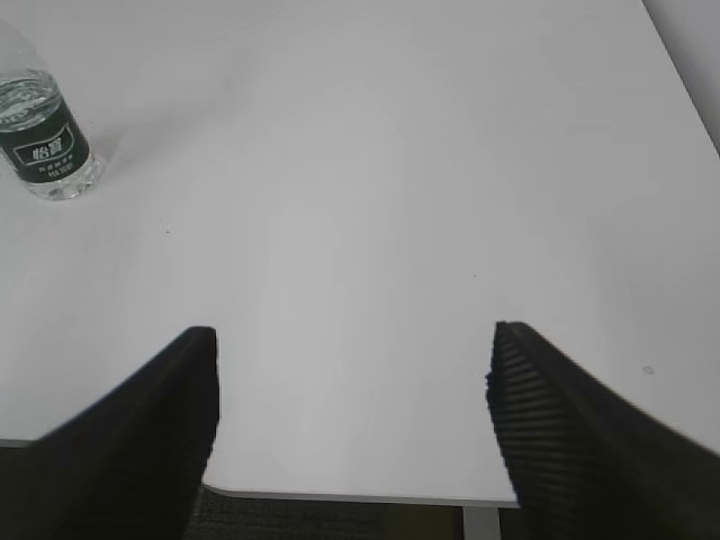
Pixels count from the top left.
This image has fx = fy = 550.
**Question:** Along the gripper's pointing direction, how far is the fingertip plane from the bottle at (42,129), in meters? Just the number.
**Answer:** 0.284

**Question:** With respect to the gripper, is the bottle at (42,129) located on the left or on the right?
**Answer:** left

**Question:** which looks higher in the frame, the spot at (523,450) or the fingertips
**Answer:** the fingertips

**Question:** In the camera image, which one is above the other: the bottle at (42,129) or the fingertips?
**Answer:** the bottle at (42,129)

